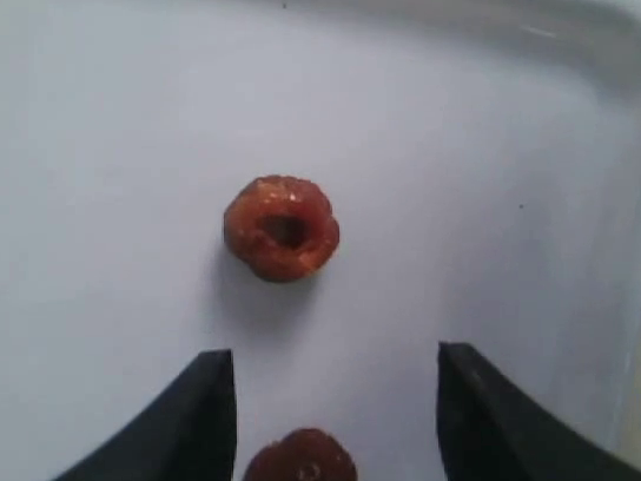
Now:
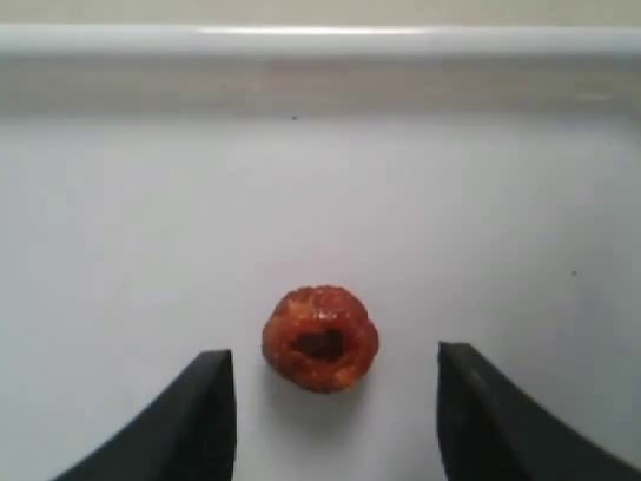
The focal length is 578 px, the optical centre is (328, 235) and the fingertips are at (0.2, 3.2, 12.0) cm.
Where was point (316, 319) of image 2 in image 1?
[286, 200]
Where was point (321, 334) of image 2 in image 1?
[288, 216]
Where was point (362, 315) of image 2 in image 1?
[328, 207]
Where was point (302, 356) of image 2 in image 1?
[266, 236]
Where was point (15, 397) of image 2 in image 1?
out of view
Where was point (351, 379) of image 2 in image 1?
[311, 266]
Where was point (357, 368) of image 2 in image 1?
[319, 255]
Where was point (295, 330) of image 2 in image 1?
[263, 208]
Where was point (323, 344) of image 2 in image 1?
[288, 227]
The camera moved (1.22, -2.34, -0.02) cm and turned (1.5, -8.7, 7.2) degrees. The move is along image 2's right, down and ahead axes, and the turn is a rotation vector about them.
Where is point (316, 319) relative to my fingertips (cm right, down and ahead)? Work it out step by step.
Match in image 1: (286, 200)
Lens distortion: small
With the camera's turn undone = (286, 200) rotated by (-1.5, 8.7, -7.2) degrees = (371, 215)
Shift in y = 215 - 319 = -104 px
Pixels from centre = 215 - 235 = -20 px
Depth = (focal length × move down - pixels from centre × move ahead) / shift = (578 × (-2.34) - (-20) × (-0.02)) / (-104) = (-1352.52 - 0.4) / (-104) = -1352.92 / (-104) = 13.0 cm
Right of the camera = (x - centre x) × depth / focal length = (316 - 328) × 13.0 / 578 = -0.3 cm
Down from the camera = (y - centre y) × depth / focal length = (319 - 235) × 13.0 / 578 = 1.9 cm
From the fingertips = (right, down, depth) - fingertips = (-0.3, 1.9, 13.0) - (0.2, 3.2, 12.0) = (-0.5, -1.3, 1.0) cm
Is that point where the fingertips would close? maybe
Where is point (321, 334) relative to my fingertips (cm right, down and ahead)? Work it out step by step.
Match in image 1: (288, 216)
Lens distortion: small
With the camera's turn undone = (288, 216) rotated by (-1.5, 8.7, -7.2) degrees = (375, 231)
Shift in y = 231 - 334 = -103 px
Pixels from centre = 231 - 235 = -4 px
Depth = (focal length × move down - pixels from centre × move ahead) / shift = (578 × (-2.34) - (-4) × (-0.02)) / (-103) = (-1352.52 - 0.08) / (-103) = -1352.6 / (-103) = 13.1 cm
Right of the camera = (x - centre x) × depth / focal length = (321 - 328) × 13.1 / 578 = -0.2 cm
Down from the camera = (y - centre y) × depth / focal length = (334 - 235) × 13.1 / 578 = 2.2 cm
From the fingertips = (right, down, depth) - fingertips = (-0.2, 2.2, 13.1) - (0.2, 3.2, 12.0) = (-0.4, -1.0, 1.1) cm
Is that point where the fingertips would close? maybe
